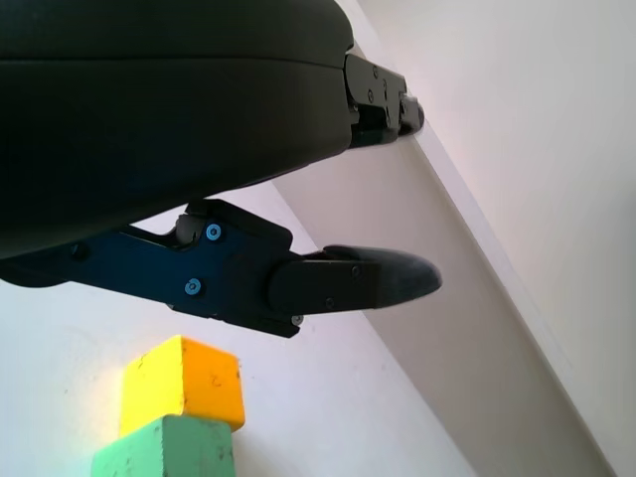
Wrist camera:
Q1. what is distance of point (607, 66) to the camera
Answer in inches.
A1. 20 inches

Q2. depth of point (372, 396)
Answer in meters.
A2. 0.52 meters

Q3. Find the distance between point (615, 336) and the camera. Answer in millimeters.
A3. 621 millimeters

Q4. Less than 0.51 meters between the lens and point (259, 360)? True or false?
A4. true

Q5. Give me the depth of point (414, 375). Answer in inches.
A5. 26 inches

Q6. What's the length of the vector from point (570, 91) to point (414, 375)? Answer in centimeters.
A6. 49 centimeters

